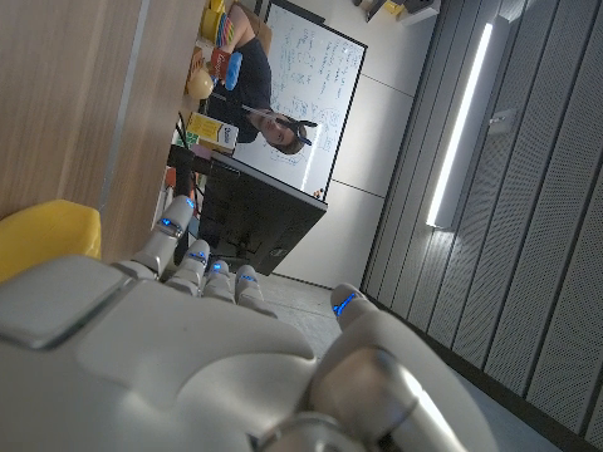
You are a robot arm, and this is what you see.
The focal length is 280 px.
Q: Distance from camera: which is greater, the spot at pixel <408, 193> or the spot at pixel <578, 433>?
A: the spot at pixel <408, 193>
Q: What's the camera's distance to the spot at pixel <549, 210>?
A: 4.5 feet
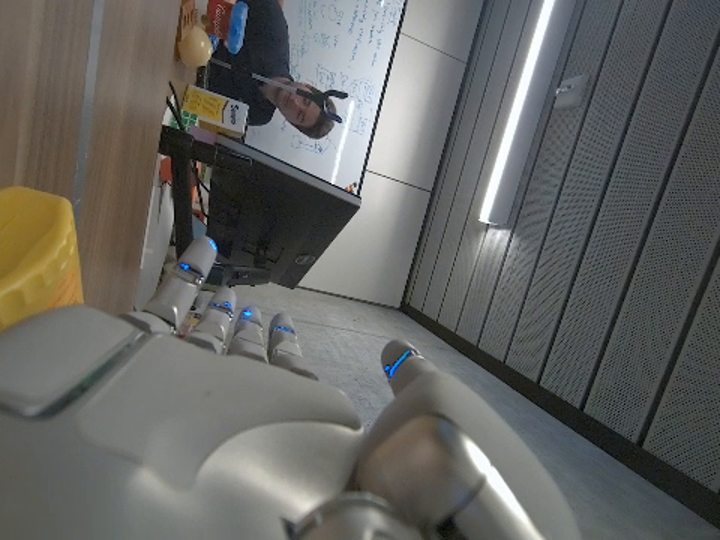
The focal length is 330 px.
Q: Distance from camera: which is greater, the spot at pixel <33, 158> or the spot at pixel <411, 147>?
A: the spot at pixel <411, 147>
Q: What's the camera's distance to the spot at pixel <45, 59>?
A: 0.7 feet
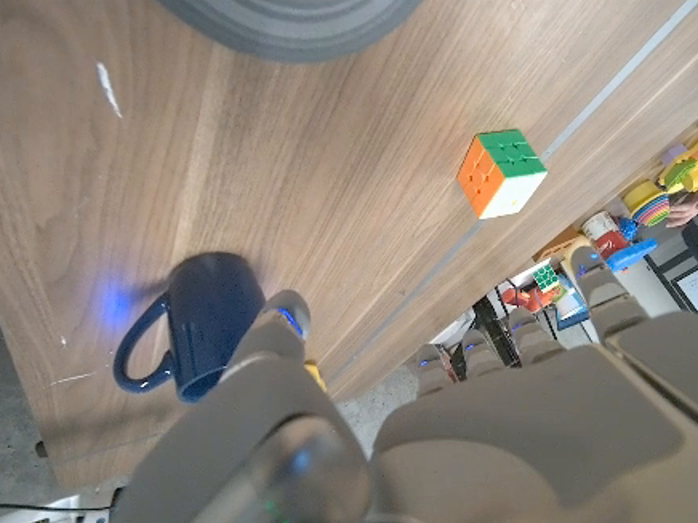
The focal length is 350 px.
Q: Distance from camera: which is greater, the spot at pixel <517, 71> or the spot at pixel <436, 232>?
A: the spot at pixel <436, 232>
Q: What's the camera's distance to the spot at pixel <516, 160>?
A: 1.0 feet
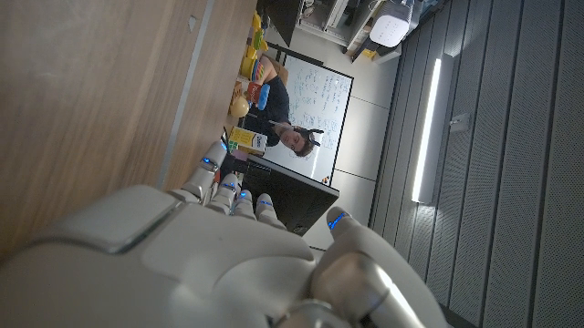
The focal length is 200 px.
Q: Distance from camera: which is greater, the spot at pixel <229, 20> or the spot at pixel <345, 140>?
A: the spot at pixel <345, 140>
Q: What's the camera's distance to the spot at pixel <244, 25>?
A: 1.6 feet
